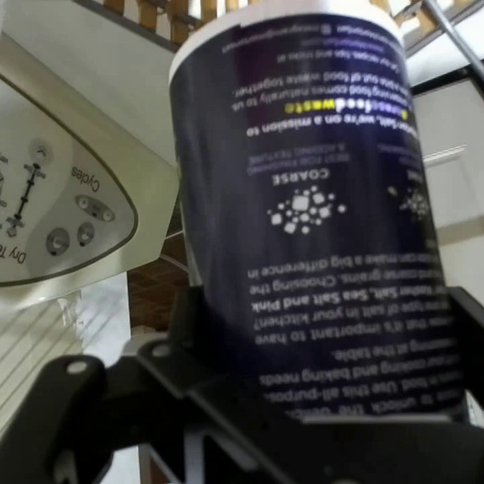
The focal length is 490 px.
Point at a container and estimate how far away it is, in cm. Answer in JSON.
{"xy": [313, 175], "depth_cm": 12.6}
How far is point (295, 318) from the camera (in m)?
0.122
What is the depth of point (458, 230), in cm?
138.9
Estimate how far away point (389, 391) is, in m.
0.118
